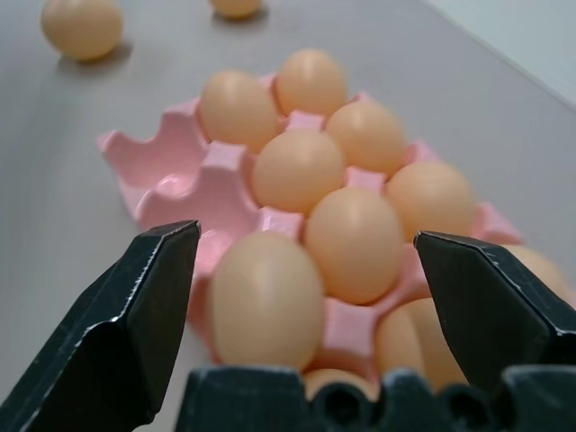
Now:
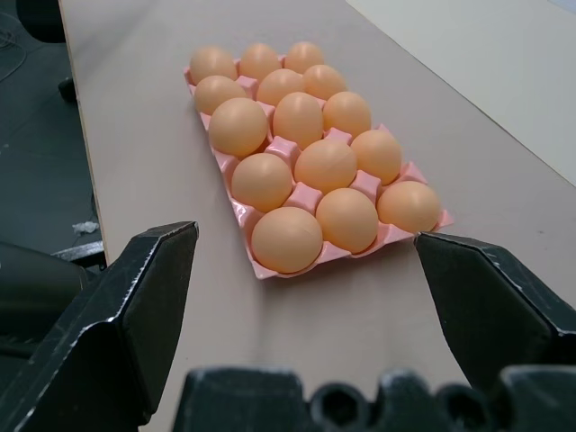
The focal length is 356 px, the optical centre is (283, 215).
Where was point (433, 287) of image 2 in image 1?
on the gripper
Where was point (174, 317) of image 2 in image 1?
on the gripper
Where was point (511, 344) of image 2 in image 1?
on the gripper
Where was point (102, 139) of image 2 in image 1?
out of view
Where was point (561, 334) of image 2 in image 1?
on the gripper
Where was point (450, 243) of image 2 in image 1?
on the gripper
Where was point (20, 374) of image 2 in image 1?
on the gripper
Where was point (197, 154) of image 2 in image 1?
hidden
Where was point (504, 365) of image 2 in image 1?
on the gripper
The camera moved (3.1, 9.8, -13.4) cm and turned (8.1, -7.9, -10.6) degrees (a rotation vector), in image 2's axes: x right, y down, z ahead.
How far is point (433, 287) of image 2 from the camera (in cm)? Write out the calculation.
Match in image 1: it moves with the camera, so can't triangulate
Depth ~ 9.4 cm
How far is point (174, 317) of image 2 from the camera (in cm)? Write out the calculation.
Match in image 1: it moves with the camera, so can't triangulate
Depth ~ 7.9 cm
